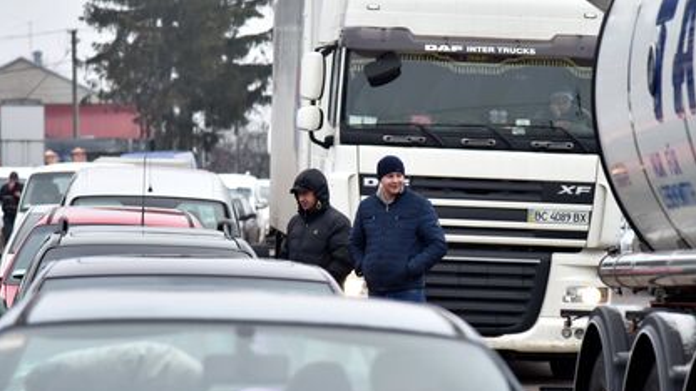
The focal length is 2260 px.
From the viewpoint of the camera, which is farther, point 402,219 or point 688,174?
point 402,219

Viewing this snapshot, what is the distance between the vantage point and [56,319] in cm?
578

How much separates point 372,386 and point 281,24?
19690 millimetres

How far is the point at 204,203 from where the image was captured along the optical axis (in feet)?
72.0

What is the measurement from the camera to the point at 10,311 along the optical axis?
6261 mm

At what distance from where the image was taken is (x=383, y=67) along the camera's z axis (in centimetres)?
1752

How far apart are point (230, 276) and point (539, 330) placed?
9.58m

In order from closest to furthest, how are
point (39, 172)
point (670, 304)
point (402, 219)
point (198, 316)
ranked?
point (198, 316) < point (670, 304) < point (402, 219) < point (39, 172)

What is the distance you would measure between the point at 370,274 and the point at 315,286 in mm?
7177

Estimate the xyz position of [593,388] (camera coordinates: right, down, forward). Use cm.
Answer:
(123, 97, 1136)

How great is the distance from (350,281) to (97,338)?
11464 mm

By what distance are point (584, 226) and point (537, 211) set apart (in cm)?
39

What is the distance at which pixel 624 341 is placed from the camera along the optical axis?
10.7 m

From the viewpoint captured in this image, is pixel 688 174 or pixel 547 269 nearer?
pixel 688 174

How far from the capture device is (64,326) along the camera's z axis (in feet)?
18.8

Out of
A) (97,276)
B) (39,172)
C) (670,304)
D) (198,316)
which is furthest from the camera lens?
(39,172)

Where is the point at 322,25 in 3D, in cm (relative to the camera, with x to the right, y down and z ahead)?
(-21, -140, 1859)

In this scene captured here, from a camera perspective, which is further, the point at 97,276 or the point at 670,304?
the point at 670,304

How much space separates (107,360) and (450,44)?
11910 millimetres

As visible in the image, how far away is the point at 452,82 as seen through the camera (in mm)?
17609

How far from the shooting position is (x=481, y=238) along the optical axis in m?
17.7

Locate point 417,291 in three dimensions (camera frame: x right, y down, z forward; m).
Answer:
(0.48, 0.66, 15.53)

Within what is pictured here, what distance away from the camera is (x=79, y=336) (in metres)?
5.73
